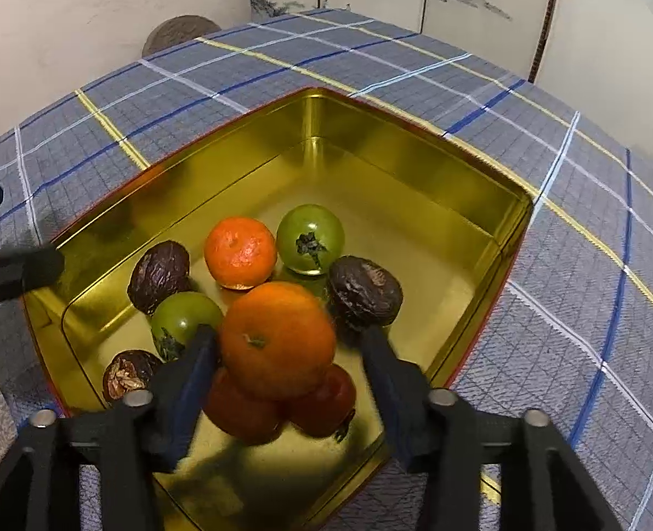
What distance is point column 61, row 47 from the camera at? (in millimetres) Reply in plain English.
The distance from the camera to point column 61, row 47 comes out to 863mm.

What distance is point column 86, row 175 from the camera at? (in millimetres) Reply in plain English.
The distance from the camera to point column 86, row 175 comes out to 229mm.

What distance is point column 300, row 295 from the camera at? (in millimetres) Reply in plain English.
The distance from the camera to point column 300, row 295 comes out to 114mm.

